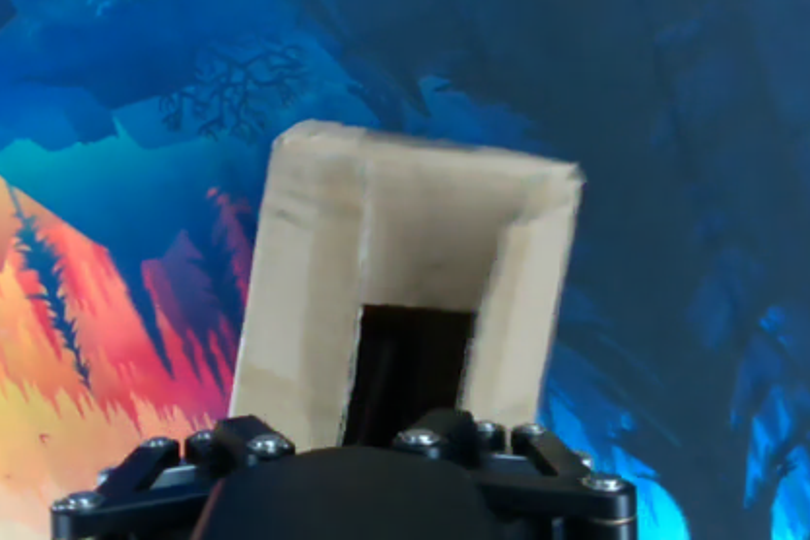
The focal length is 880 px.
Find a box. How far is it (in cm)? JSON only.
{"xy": [412, 226], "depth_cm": 31.0}
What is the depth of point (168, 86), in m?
0.443
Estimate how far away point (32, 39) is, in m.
0.439
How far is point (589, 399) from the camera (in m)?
0.463
